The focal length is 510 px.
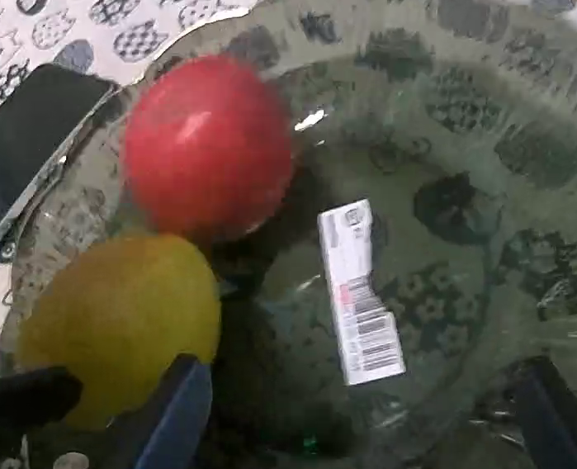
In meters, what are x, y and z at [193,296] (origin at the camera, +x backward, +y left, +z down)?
(-0.169, 0.032, 0.020)

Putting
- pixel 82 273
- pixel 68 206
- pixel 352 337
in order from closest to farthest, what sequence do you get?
1. pixel 82 273
2. pixel 352 337
3. pixel 68 206

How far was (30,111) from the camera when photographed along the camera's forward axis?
0.283 metres

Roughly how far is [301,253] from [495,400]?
0.098m

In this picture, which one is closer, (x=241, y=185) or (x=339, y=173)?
(x=241, y=185)

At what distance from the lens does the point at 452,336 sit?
17.1cm

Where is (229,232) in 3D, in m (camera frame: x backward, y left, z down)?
(-0.204, 0.024, -0.001)

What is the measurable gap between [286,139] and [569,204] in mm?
117

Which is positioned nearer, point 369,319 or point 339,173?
point 369,319

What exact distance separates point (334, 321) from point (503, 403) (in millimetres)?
69

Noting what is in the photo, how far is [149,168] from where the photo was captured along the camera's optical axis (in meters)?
0.191

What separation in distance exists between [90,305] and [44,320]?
1.7cm

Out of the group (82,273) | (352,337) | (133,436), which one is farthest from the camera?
(352,337)

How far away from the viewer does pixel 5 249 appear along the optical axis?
0.246 meters

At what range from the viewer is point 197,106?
7.33 inches

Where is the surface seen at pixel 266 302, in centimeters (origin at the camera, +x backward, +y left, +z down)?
(-20.5, 0.9, 2.7)

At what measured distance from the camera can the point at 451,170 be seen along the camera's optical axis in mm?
211

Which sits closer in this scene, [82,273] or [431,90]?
[82,273]

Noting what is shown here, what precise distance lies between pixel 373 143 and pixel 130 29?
19.8 centimetres

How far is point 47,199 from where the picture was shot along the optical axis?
0.258 m

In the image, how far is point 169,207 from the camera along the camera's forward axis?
19.4cm

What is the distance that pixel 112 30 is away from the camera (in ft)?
1.049

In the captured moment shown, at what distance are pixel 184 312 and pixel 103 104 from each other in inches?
6.84
